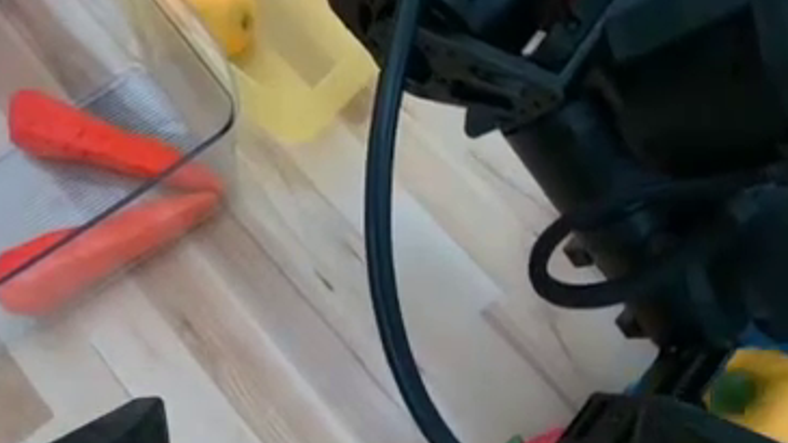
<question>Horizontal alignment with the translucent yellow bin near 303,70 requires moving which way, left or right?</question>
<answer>left</answer>
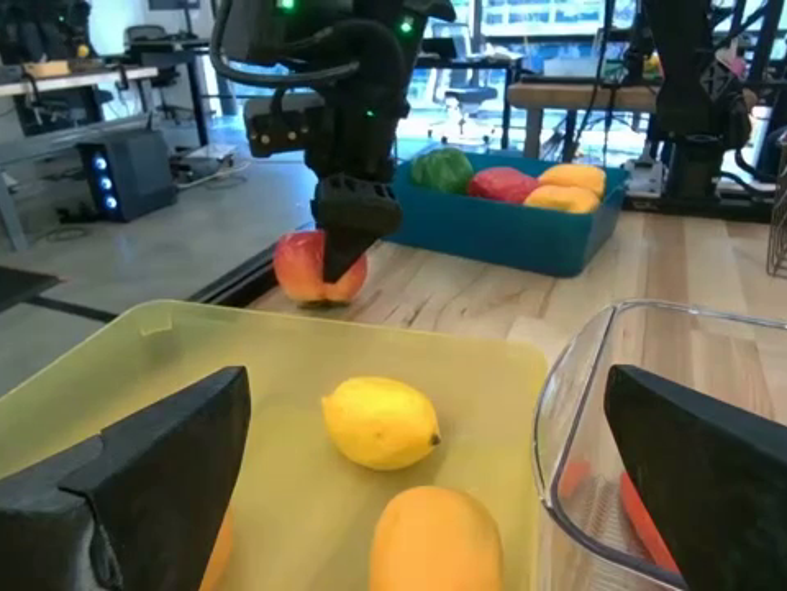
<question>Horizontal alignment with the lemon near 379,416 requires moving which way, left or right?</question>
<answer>left</answer>
